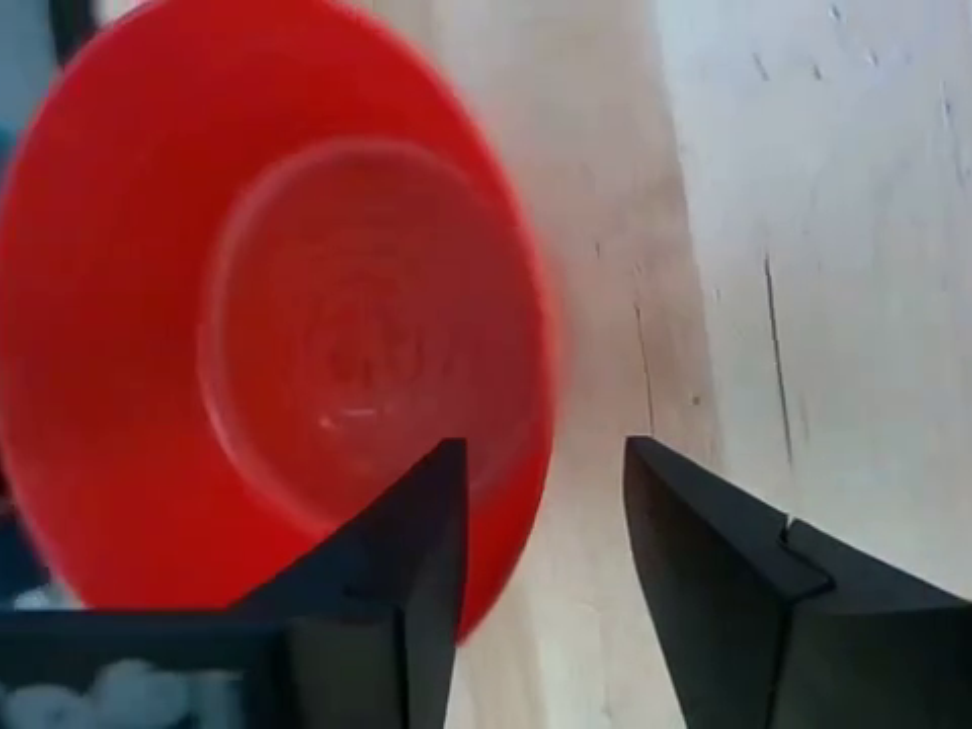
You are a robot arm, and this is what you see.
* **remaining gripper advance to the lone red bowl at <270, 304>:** 53mm
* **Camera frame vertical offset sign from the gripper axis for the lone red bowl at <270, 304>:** up
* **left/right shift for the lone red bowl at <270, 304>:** left 64mm
